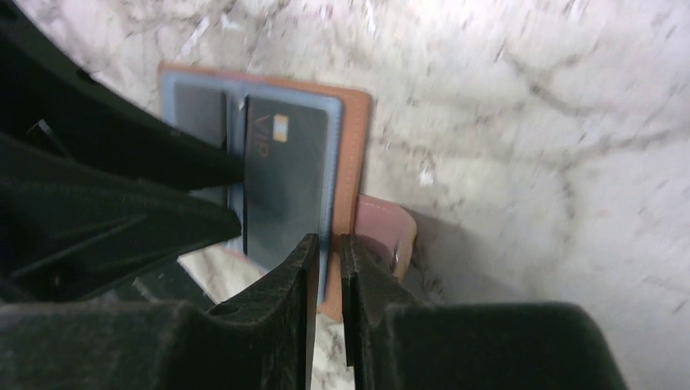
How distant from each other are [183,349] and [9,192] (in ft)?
0.417

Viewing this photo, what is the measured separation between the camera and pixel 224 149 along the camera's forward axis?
0.190 m

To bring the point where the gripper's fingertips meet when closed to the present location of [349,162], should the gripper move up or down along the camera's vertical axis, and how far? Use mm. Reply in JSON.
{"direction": "up", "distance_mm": 32}

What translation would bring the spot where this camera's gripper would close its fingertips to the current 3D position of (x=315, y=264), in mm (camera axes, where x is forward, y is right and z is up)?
(-23, -5, -6)

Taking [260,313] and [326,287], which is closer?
[260,313]

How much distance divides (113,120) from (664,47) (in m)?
0.190

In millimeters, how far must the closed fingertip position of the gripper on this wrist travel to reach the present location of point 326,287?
27

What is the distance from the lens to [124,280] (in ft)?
0.481

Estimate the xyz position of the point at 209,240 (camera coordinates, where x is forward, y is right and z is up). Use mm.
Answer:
(151, -59, -18)

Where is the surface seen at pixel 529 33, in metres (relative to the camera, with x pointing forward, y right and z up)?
(0.097, 0.051, 0.046)

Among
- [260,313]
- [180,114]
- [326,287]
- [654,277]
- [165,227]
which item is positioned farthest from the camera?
[180,114]

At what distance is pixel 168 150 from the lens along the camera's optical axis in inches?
6.51

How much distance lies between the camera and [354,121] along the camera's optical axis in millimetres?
138

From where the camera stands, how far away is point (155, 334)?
1.26 inches

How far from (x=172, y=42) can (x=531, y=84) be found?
0.680 ft

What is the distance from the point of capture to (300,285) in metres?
0.094

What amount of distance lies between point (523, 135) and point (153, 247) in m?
0.145

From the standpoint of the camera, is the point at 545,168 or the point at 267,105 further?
the point at 267,105

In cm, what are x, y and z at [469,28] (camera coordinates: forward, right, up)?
(10.7, 3.7, 5.2)

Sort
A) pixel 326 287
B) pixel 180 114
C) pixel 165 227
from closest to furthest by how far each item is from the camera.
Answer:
pixel 165 227 → pixel 326 287 → pixel 180 114

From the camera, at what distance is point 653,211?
0.289ft

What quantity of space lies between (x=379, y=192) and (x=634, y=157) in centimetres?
7.9

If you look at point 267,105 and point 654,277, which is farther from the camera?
point 267,105

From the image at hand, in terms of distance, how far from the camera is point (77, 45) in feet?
1.031

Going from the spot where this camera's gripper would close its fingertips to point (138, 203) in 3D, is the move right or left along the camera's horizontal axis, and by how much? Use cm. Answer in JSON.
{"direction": "left", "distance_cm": 7.1}

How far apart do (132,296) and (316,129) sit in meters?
0.284

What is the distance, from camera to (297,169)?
15.9 centimetres
